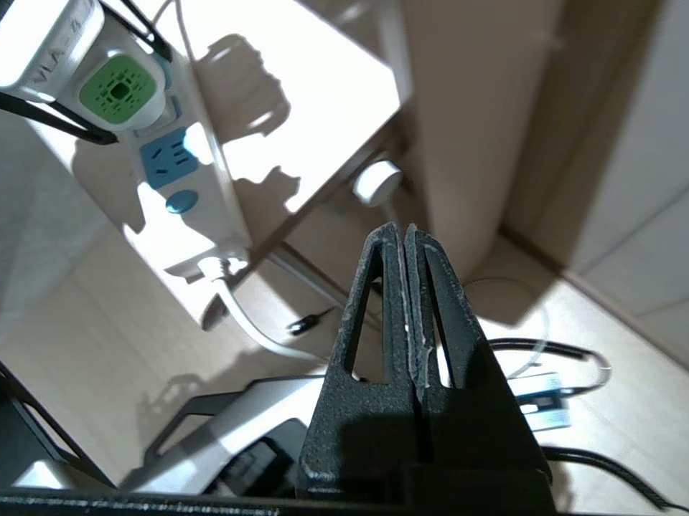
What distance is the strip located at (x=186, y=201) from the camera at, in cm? Around 27.9 cm.
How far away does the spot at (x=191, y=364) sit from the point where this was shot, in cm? Around 110.9 cm.
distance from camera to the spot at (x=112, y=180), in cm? Around 33.0 cm.
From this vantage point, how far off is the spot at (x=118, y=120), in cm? Around 25.5 cm.
